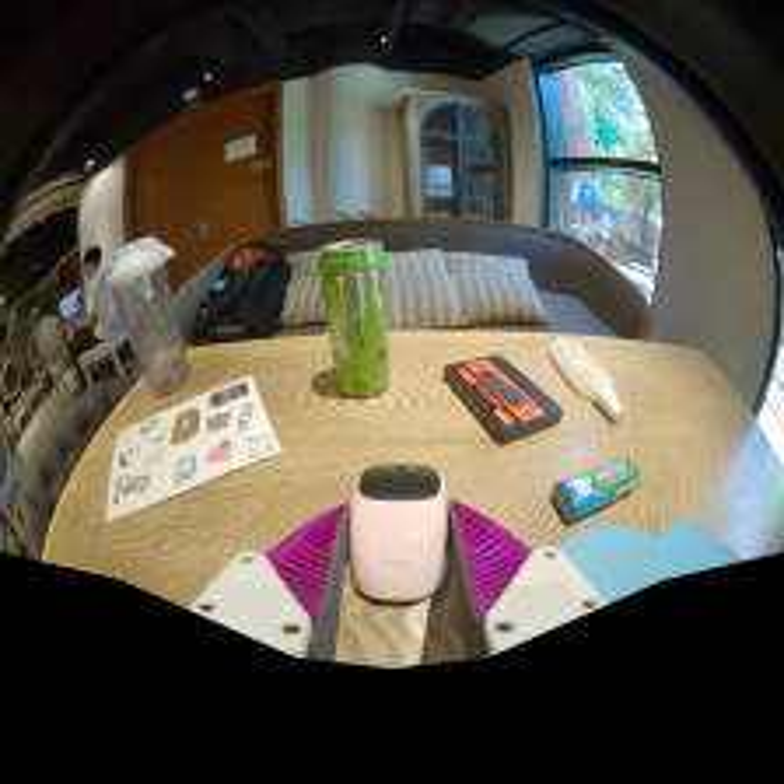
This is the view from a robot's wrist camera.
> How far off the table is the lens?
19.0 cm.
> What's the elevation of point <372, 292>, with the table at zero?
11.1 cm.
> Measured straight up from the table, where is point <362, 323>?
8.4 cm.
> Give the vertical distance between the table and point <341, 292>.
11.4 cm.
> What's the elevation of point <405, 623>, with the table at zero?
0.0 cm.
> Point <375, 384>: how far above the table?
1.6 cm.
